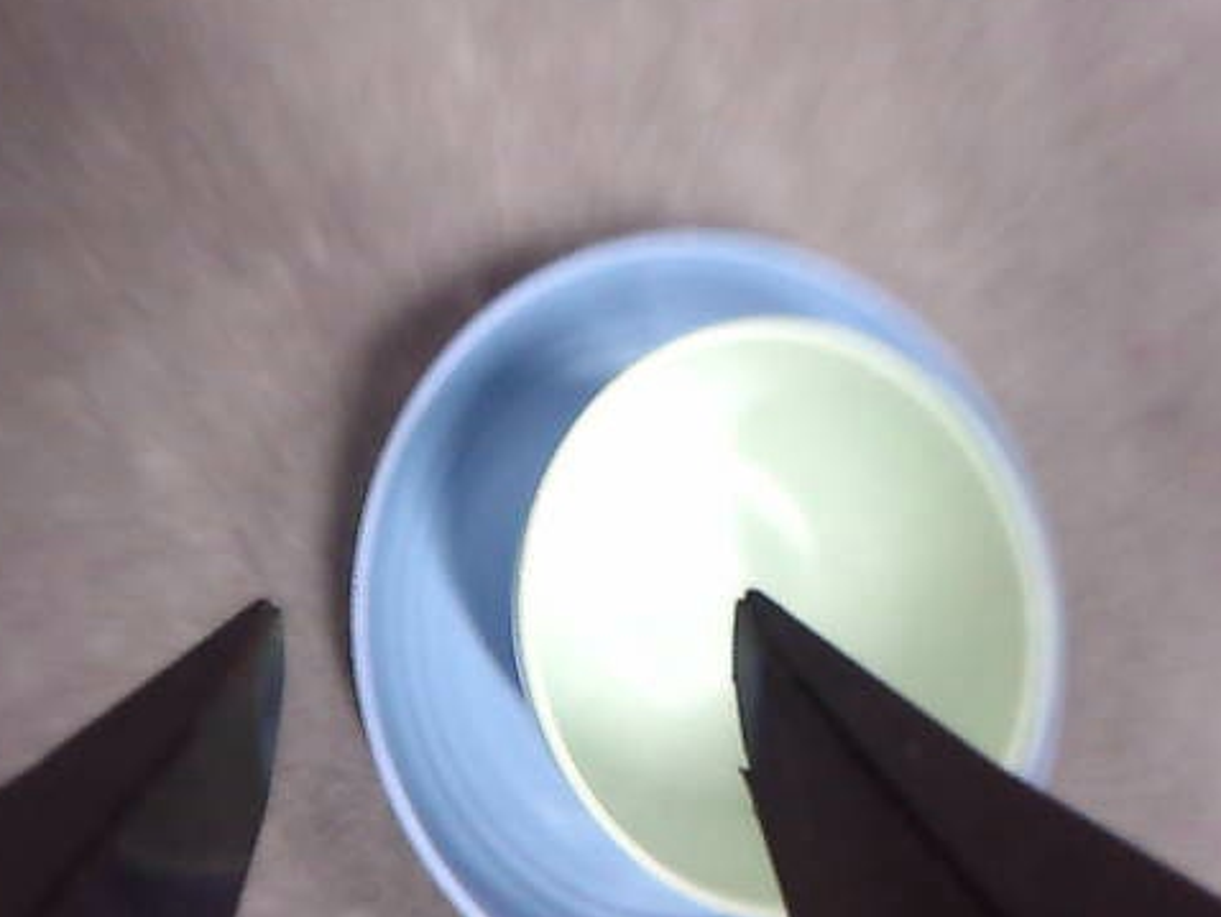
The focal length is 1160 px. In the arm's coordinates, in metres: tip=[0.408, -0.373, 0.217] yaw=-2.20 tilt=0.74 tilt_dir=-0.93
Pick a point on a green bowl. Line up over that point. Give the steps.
Green bowl: pixel (785, 458)
Going straight down, the gripper lands at: (332, 707)
Gap right in the picture ≈ 0.124 m
Gap up in the picture ≈ 0.067 m
Picture right, in the arm's axes = (cos(yaw), sin(yaw)) = (cos(-2.20), sin(-2.20)) = (-0.589, -0.808)
Picture up, in the arm's axes = (-sin(yaw), cos(yaw)) = (0.808, -0.589)
Move = gap right * picture right + gap up * picture up = 0.124 * (-0.589, -0.808) + 0.067 * (0.808, -0.589) = (-0.019, -0.140) m
Goal = tip + move = (0.408, -0.373) + (-0.019, -0.140) = (0.389, -0.513) m
Length of the move = sqrt((-0.019)^2 + (-0.140)^2) = 0.141 m
Lined up before moving (within 0.02 m)? 0.141 >= 0.02, so no
